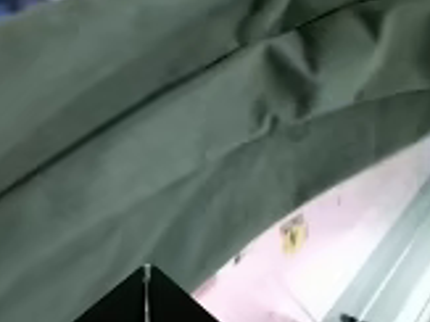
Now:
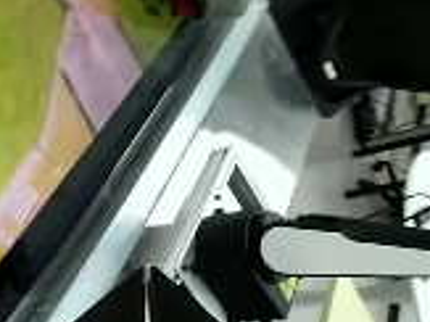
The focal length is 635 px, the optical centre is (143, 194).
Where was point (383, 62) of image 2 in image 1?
out of view
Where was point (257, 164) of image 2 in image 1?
out of view
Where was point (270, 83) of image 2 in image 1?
out of view
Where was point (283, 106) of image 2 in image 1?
out of view
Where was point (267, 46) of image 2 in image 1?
out of view
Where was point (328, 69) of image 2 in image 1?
out of view
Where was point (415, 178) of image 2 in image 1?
out of view
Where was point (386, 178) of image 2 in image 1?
out of view
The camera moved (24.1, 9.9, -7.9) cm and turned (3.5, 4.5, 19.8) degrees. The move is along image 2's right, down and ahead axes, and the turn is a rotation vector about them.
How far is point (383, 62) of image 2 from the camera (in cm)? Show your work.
In image 1: out of view, so can't triangulate
Depth ≈ 182.8 cm
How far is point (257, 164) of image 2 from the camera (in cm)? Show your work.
In image 1: out of view, so can't triangulate
Depth ≈ 96.4 cm
